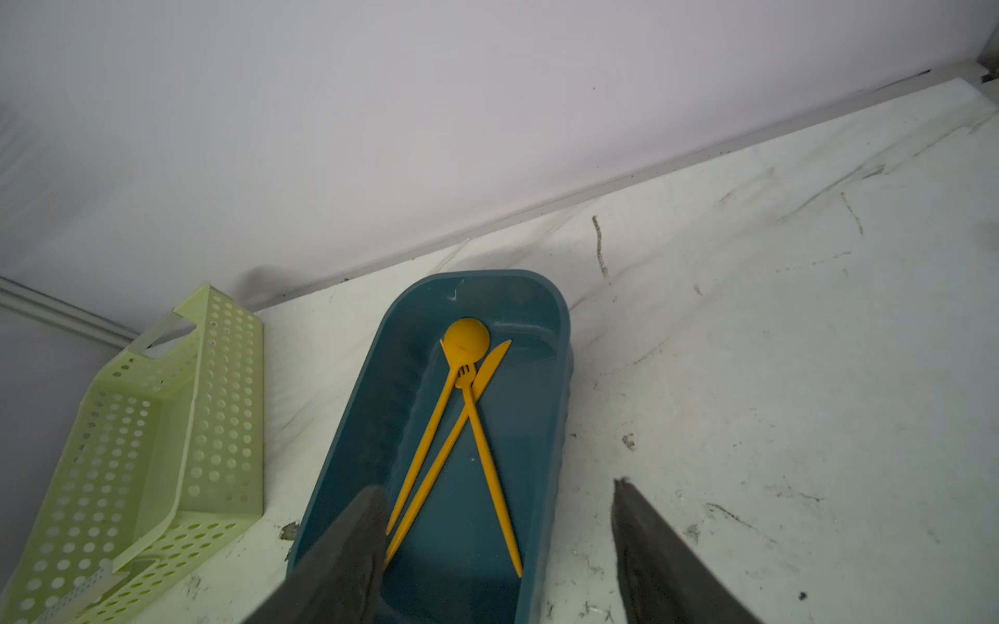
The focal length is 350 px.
- is the utensils at pixel (466, 411) sitting to the left of the fingers?
= yes
- In the frame, are the jaws right or left of the blue tub at pixel (379, 378)?
= right
